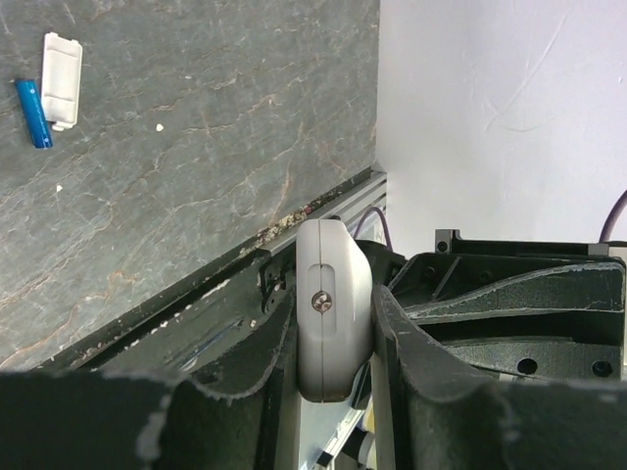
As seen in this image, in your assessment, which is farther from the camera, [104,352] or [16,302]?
[104,352]

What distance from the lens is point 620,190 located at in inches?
24.84

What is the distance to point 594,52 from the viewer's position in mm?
582

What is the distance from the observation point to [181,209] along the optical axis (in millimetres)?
415

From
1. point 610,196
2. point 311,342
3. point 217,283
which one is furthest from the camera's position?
point 610,196

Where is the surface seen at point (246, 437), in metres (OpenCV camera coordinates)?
(-0.008, 0.025, 0.052)

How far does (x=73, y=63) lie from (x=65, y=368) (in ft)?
0.764

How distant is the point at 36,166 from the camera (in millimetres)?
299

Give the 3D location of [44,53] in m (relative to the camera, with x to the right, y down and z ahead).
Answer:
(-0.175, -0.119, 0.287)

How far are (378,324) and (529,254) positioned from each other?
14.9cm

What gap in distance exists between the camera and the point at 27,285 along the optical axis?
311 mm

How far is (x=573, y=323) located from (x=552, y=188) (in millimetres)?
584

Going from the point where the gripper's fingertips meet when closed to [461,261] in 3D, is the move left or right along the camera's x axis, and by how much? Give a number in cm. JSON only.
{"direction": "right", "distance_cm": 7.1}

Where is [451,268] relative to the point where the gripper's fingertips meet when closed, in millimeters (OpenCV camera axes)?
(63, -2, 67)

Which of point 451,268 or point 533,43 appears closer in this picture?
point 451,268

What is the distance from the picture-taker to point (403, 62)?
724 millimetres

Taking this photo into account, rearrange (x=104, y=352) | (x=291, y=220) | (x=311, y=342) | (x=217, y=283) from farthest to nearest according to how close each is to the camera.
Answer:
(x=291, y=220)
(x=217, y=283)
(x=104, y=352)
(x=311, y=342)

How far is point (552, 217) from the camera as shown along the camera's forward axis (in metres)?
0.700

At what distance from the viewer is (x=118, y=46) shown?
0.328m

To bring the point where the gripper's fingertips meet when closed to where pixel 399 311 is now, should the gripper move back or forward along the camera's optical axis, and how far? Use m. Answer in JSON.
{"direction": "back", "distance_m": 0.038}

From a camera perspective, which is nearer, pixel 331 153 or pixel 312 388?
pixel 312 388

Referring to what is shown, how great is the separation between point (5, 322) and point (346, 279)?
298 millimetres

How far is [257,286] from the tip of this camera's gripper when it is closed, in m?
0.403

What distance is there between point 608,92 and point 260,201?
53.6 centimetres

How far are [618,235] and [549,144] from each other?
193 mm

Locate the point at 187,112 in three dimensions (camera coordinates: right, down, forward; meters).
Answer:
(-0.115, -0.113, 0.397)

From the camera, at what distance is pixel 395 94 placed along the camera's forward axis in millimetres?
753
